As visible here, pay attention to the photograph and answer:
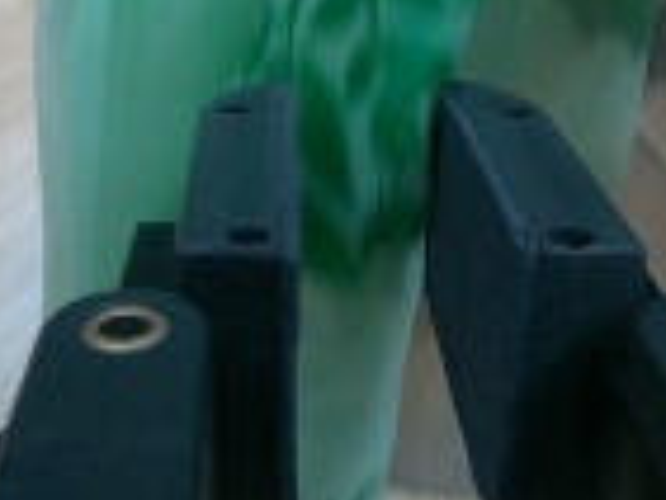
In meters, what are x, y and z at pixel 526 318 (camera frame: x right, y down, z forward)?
(0.014, 0.005, 0.078)

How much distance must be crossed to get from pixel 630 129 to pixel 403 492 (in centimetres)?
11.4

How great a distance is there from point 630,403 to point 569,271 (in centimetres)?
1.0

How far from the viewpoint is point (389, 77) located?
0.101 metres

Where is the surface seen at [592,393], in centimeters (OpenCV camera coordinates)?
(2.0, 1.1, 8.1)

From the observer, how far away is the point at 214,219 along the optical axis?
79 millimetres

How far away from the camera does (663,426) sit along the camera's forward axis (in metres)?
0.069

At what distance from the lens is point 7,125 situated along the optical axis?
268 mm

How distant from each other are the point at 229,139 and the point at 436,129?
22 mm

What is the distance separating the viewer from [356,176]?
10.5 centimetres

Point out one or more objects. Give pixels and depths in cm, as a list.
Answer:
- bag (333,16): 10.2 cm

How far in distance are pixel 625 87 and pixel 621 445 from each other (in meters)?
0.067

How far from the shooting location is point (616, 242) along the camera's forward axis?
0.077 metres

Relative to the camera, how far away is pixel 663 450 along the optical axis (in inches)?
2.70

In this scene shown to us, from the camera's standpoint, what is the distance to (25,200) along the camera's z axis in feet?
0.835
